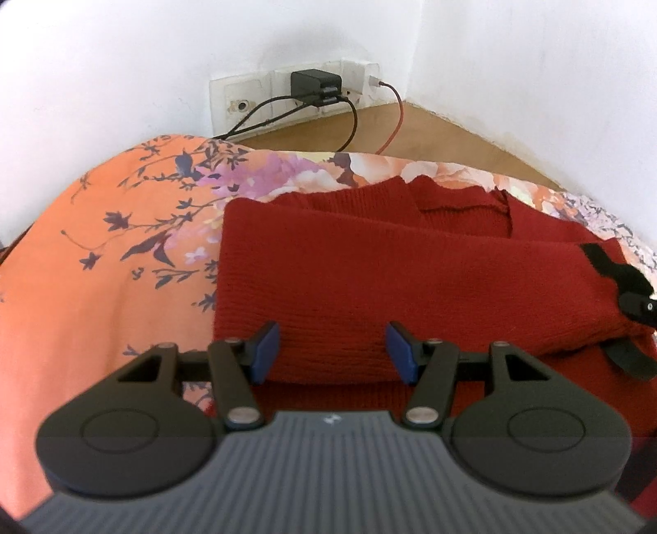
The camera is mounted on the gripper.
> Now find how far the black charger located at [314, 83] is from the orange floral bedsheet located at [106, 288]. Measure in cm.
34.0 cm
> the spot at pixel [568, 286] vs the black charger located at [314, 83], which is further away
The black charger located at [314, 83]
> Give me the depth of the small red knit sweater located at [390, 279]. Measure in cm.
19.5 cm
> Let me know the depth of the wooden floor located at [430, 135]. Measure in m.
0.485 m
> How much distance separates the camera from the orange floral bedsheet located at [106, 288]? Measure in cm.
20.7 cm
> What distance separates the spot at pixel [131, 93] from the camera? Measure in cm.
25.7 cm
